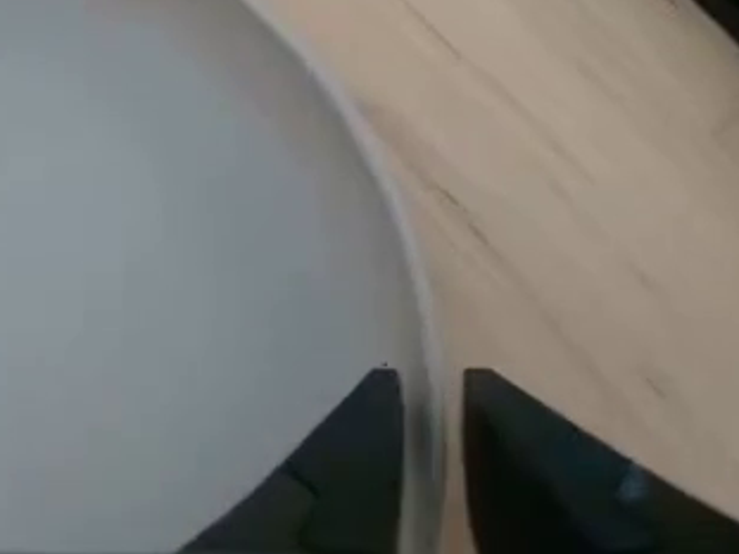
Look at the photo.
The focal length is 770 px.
**please estimate depth for point (564,483)
A) 7.1 cm
B) 14.7 cm**
A

**please estimate depth for point (200,58)
A) 23.7 cm
B) 12.9 cm**
B

**please estimate depth for point (557,227)
A) 61.6 cm
B) 22.0 cm
C) 36.8 cm
D) 13.2 cm**
D

**please estimate depth for point (86,148)
A) 6.3 cm
B) 12.8 cm
C) 8.9 cm
D) 18.2 cm**
B

**please estimate depth for point (388,445)
A) 21.9 cm
B) 8.0 cm
C) 4.9 cm
D) 13.3 cm**
B

**please estimate depth for point (414,184)
A) 22.4 cm
B) 13.4 cm
C) 37.4 cm**
B

**For this image, determine the depth of point (673,383).
A) 12.4 cm
B) 19.5 cm
C) 8.0 cm
D) 5.1 cm**
A

